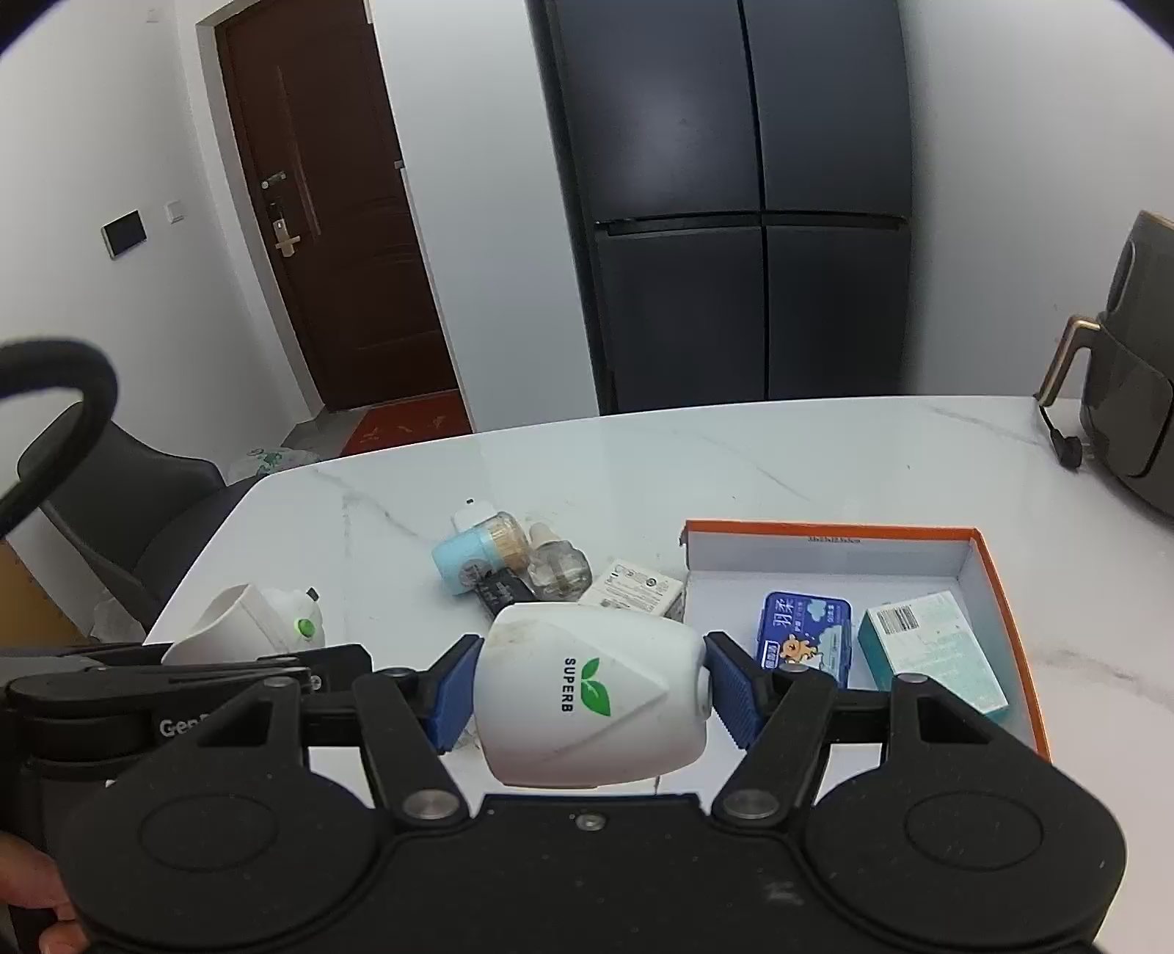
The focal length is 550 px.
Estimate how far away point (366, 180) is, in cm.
174.8
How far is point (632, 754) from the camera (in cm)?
11.4
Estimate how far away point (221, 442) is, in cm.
178.4
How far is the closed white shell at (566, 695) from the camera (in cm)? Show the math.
Physical size ≈ 5.3 cm
Edge pixels: (474, 695), (709, 695)
Size in pixels = 709 − 474 = 235 px
Depth = focal length × physical size ÷ size in pixels = 550 × 5.3 ÷ 235 = 12.4 cm
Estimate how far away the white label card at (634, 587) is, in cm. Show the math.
Physical size ≈ 6.4 cm
Edge pixels: (593, 581), (683, 596)
Size in pixels = √((683 − 593)² + (596 − 581)²) = 91 px
Depth = focal length × physical size ÷ size in pixels = 550 × 6.4 ÷ 91 = 38.7 cm
